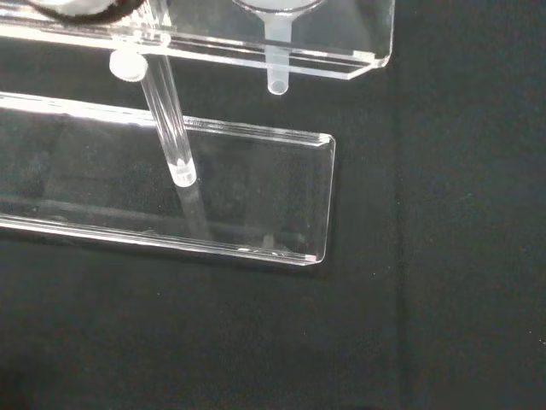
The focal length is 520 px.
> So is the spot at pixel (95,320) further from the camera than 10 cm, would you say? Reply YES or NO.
YES
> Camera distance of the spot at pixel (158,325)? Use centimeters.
31.8 cm
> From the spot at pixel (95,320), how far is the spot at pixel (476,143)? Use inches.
11.3 in
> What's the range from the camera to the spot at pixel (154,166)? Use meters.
0.362 m
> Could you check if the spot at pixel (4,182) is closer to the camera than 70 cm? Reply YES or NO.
YES
